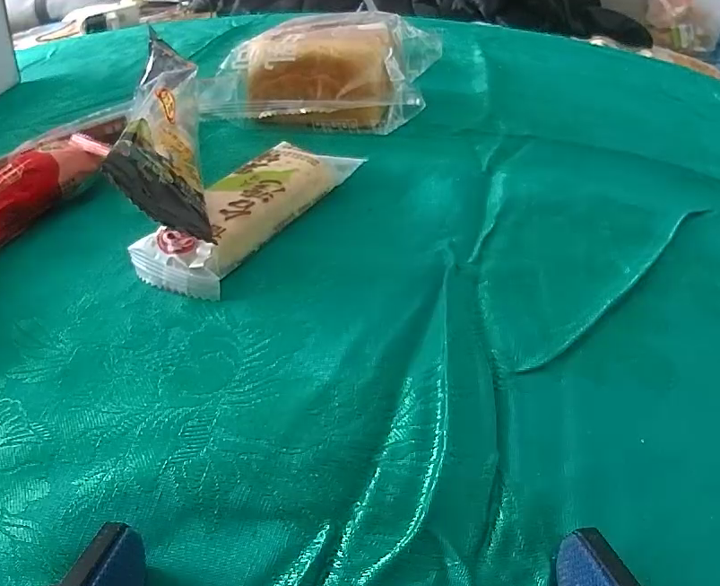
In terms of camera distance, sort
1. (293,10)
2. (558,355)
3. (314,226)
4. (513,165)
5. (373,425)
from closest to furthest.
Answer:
(373,425)
(558,355)
(314,226)
(513,165)
(293,10)

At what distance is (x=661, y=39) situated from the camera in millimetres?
1026

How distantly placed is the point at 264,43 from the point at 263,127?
4.8 centimetres

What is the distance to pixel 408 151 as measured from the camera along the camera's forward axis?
27.1cm

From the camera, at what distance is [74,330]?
16.9 cm

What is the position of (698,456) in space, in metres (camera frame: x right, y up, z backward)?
(0.096, -0.042, -0.131)

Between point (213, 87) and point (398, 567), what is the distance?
10.47 inches

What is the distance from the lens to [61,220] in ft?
0.747

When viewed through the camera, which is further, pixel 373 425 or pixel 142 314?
pixel 142 314

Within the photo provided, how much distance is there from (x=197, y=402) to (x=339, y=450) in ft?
0.138

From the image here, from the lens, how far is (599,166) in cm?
27.2

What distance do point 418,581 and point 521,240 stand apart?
0.142 metres

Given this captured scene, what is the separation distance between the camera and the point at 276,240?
8.17 inches

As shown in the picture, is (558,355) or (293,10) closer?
(558,355)

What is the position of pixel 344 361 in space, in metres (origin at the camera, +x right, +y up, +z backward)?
(-0.004, -0.019, -0.158)

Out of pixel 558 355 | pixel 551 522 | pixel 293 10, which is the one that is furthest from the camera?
pixel 293 10

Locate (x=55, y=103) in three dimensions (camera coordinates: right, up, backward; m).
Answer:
(-0.238, 0.161, -0.380)

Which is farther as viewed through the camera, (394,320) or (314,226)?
(314,226)

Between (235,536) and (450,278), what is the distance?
0.112 m

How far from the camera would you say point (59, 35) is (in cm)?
104.3

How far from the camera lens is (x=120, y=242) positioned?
210 mm

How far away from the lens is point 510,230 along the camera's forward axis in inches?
8.48

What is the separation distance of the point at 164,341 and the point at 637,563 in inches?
5.76
